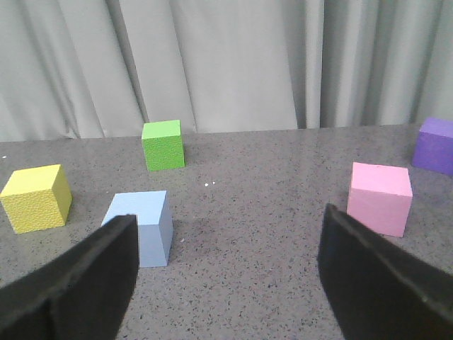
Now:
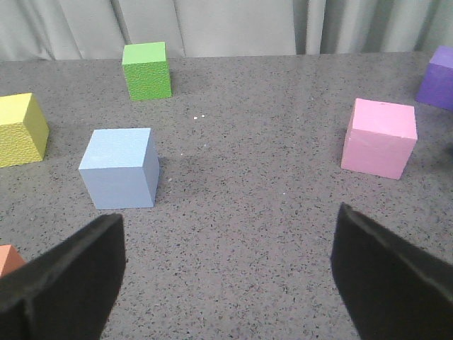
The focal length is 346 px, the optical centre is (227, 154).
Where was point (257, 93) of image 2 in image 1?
[263, 162]
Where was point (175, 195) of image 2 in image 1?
[187, 254]
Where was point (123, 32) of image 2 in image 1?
[142, 113]
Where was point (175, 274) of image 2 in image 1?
[188, 330]
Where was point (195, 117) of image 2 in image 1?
[206, 184]
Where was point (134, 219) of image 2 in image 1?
[149, 278]
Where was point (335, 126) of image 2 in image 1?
[338, 189]
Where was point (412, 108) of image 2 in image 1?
[406, 169]
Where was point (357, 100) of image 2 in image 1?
[354, 163]
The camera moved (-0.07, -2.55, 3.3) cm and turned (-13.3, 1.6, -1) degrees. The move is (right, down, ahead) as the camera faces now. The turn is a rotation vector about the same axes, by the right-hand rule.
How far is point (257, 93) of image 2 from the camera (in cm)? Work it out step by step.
Same point in image 1: (263, 162)
Lens distortion: small
Without the rotation = (263, 162) rotated by (13.3, -1.6, 1) degrees = (254, 81)
Shift in y = 81 - 93 = -12 px
Pixels from centre = 81 - 154 = -73 px
Depth = (focal length · move down - pixels from centre · move ahead) / shift = (346 · (-2.55) - (-73) · 3.3) / (-12) = (-882.3 - (-240.9)) / (-12) = -641.4 / (-12) = 53.4 cm
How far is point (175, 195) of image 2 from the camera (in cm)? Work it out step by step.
Same point in image 1: (187, 254)
Lens distortion: small
Without the rotation = (187, 254) rotated by (13.3, -1.6, 1) degrees = (178, 170)
Shift in y = 170 - 195 = -25 px
Pixels from centre = 170 - 154 = 16 px
Depth = (focal length · move down - pixels from centre · move ahead) / shift = (346 · (-2.55) - 16 · 3.3) / (-25) = (-882.3 - 52.8) / (-25) = -935.1 / (-25) = 37.4 cm
